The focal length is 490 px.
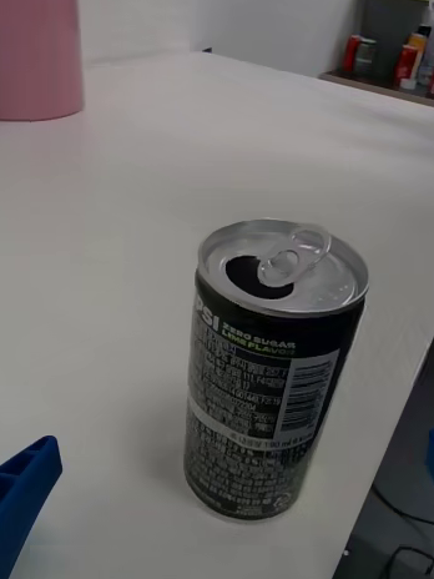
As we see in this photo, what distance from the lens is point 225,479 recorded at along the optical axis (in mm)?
174

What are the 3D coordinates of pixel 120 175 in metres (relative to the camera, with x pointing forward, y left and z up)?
(0.450, 0.086, 0.102)

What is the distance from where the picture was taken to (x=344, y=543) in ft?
0.59

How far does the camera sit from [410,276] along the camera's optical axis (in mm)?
347

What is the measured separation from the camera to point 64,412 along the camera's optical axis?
0.22 m

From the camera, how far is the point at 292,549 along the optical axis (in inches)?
6.97

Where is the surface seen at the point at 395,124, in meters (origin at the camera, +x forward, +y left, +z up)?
(0.683, -0.252, 0.233)

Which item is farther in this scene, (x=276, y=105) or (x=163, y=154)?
(x=276, y=105)

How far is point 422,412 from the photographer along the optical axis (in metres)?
1.42

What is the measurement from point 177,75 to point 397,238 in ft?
1.78

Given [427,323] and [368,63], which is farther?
[368,63]

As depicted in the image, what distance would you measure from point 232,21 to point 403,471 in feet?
3.75

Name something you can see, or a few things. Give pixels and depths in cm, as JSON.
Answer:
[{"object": "pink bin", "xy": [15, 13], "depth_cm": 48.9}]

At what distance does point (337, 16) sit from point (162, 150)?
119.2 cm

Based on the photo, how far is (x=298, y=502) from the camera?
193 millimetres

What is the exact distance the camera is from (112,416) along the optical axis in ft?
0.74

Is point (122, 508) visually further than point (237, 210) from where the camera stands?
No

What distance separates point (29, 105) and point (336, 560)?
52.9cm
